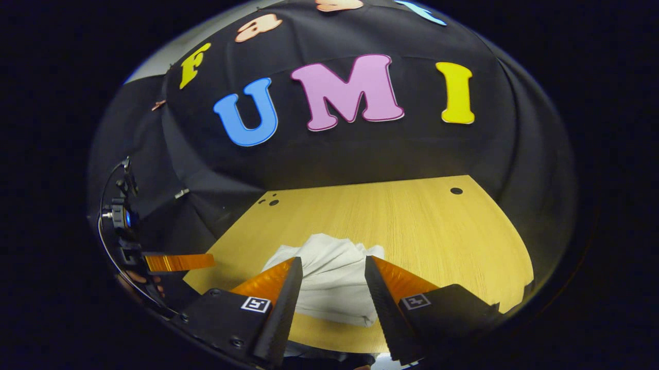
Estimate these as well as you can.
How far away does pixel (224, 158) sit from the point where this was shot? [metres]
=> Approximately 0.776 metres
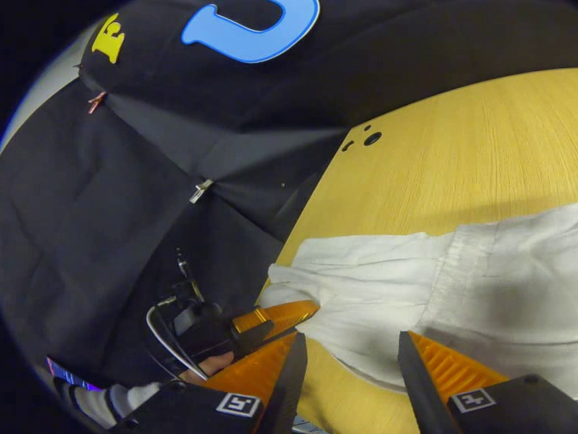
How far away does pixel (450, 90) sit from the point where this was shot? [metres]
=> Approximately 0.419 metres
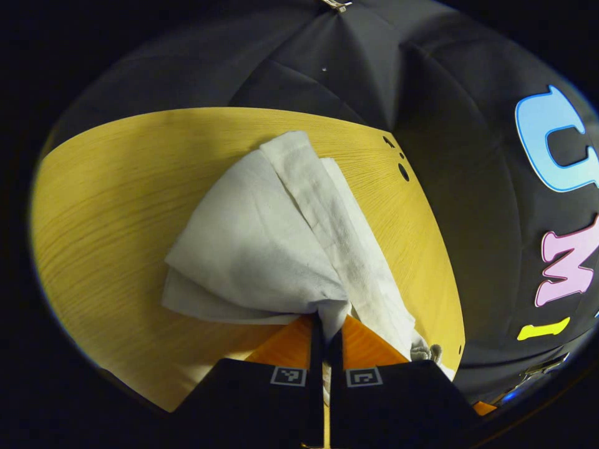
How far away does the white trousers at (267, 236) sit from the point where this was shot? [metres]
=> Approximately 0.143 metres
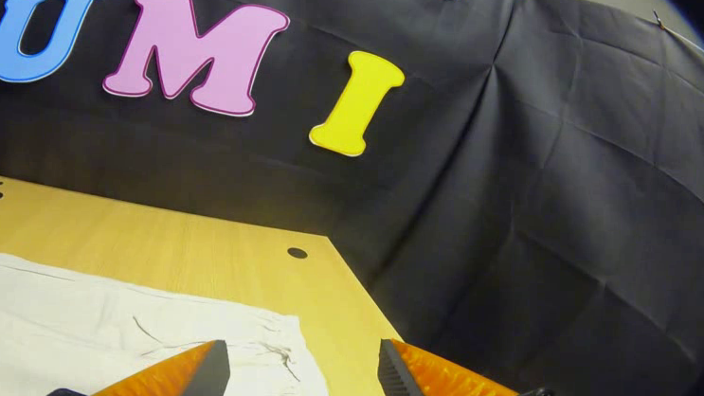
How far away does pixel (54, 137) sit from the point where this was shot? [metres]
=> Approximately 0.468 metres
